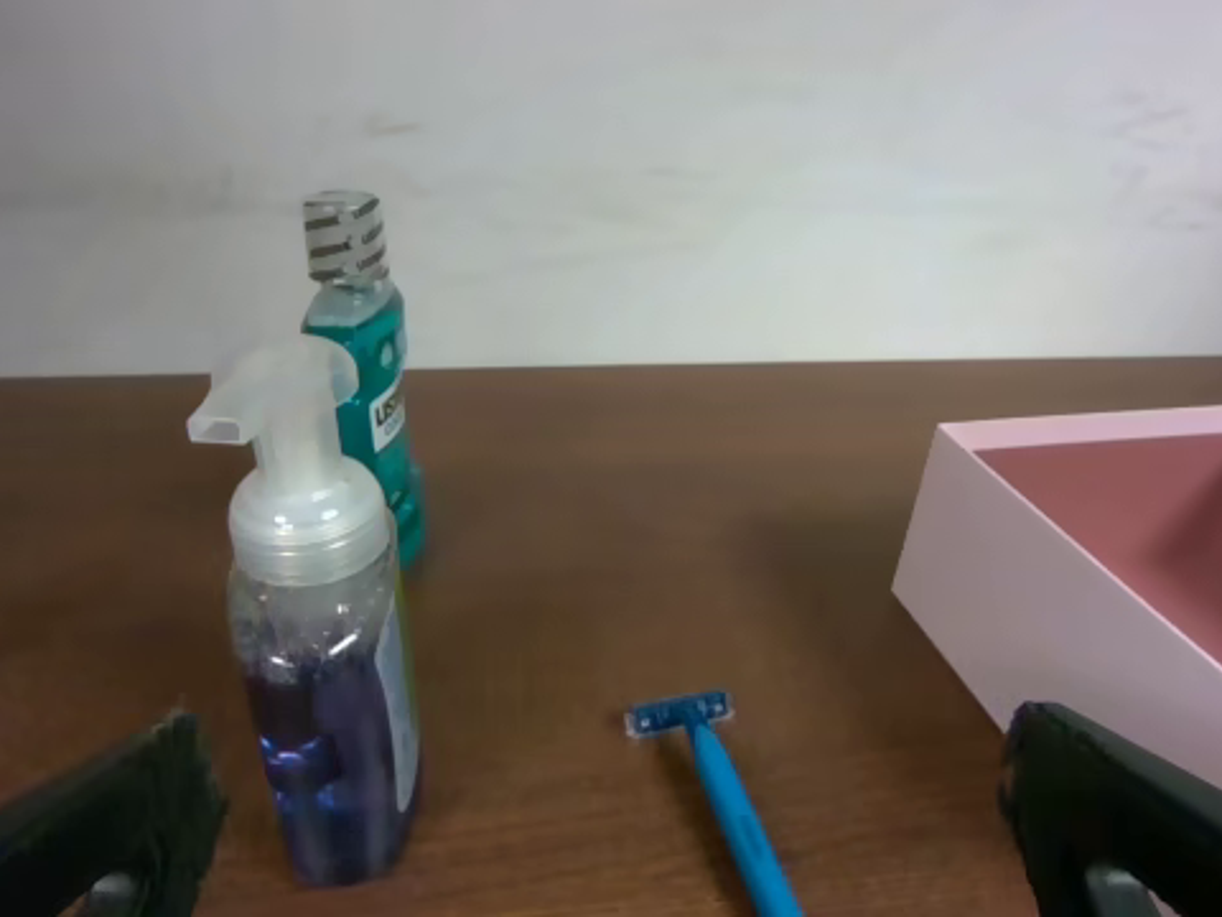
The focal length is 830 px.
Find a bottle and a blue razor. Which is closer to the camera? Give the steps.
Bottle: at (316, 597), depth ≈ 21.4 cm
Blue razor: at (688, 711), depth ≈ 31.8 cm
Comparison: 21.4 < 31.8
Closer: bottle
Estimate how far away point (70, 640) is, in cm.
34.9
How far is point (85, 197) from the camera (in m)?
0.52
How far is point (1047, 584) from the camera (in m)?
0.30
